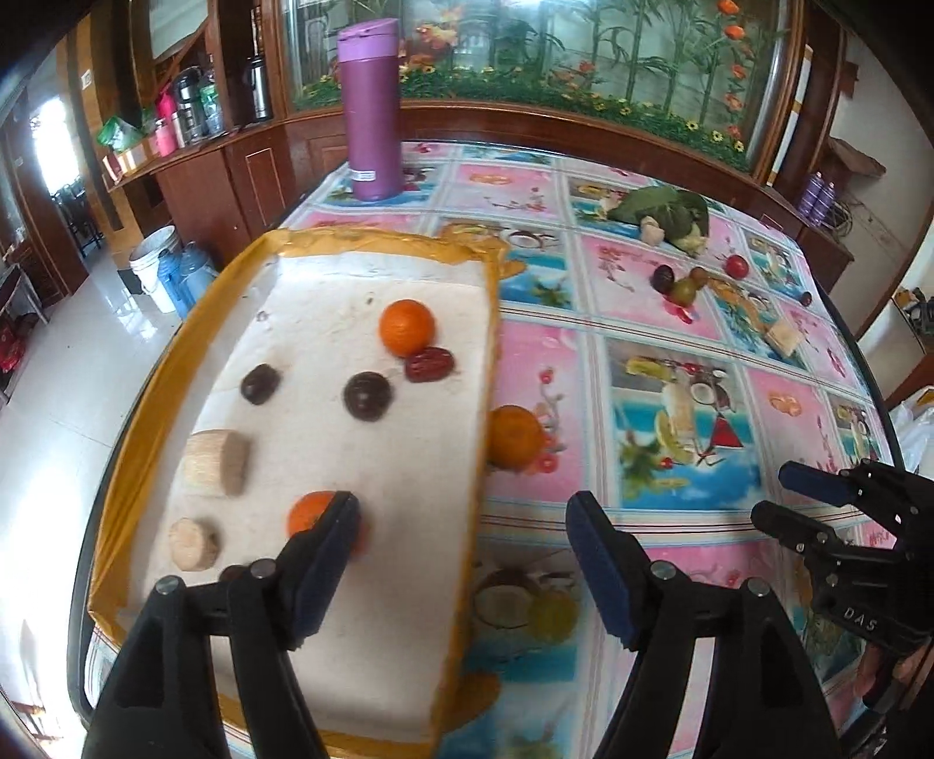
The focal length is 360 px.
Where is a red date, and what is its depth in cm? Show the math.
Pixel: (429, 364)
Opposite edges: (405, 365), (456, 363)
Apparent span = √((456 − 405)² + (365 − 363)²) = 51 px
Real span ≈ 3.0 cm
Distance = focal length × real span / apparent span = 360 × 3.0 / 51 = 21.2 cm
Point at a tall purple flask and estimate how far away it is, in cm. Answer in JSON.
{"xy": [371, 111], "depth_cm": 27.0}
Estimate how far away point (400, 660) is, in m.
0.130
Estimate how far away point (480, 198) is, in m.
0.364
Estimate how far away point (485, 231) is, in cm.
31.7
